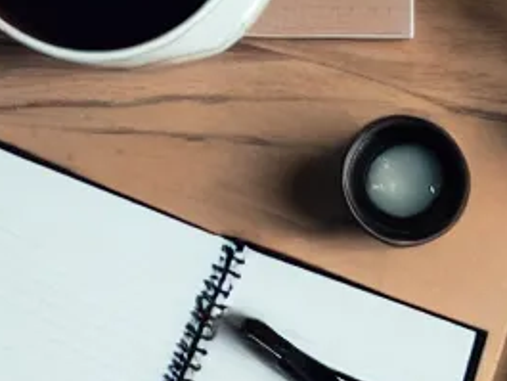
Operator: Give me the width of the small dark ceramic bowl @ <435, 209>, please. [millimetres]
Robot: 55 millimetres
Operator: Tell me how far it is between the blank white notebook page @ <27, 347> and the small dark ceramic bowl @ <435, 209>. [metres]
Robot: 0.183 metres
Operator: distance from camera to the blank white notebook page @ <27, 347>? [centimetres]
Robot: 87.1 centimetres
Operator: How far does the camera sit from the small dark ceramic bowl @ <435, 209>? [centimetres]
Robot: 84.4 centimetres
